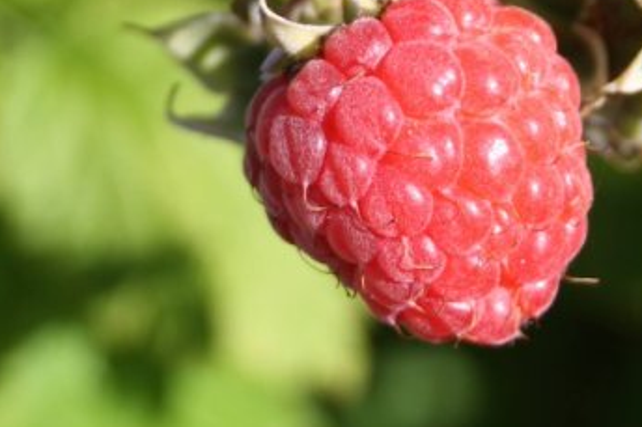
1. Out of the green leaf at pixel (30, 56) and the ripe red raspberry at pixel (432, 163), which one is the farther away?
green leaf
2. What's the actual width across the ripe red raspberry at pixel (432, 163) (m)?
0.019
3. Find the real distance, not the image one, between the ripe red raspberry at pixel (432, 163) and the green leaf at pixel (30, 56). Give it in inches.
4.0
